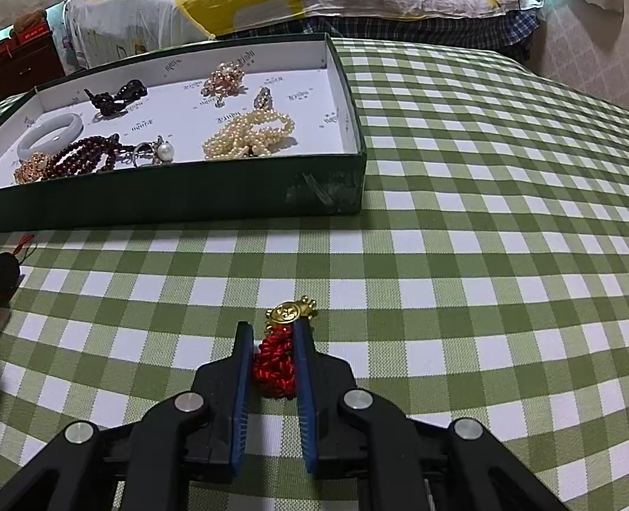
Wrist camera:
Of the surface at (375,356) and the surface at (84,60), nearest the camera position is the surface at (375,356).
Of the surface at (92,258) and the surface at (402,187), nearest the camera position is the surface at (92,258).
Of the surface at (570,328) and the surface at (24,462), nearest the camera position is the surface at (24,462).
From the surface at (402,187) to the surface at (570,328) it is 11.3 centimeters.
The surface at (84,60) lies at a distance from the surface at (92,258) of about 178.5 centimeters.
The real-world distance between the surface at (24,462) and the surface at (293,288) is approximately 13.5 centimeters.
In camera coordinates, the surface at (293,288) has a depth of 14.6 centimeters.
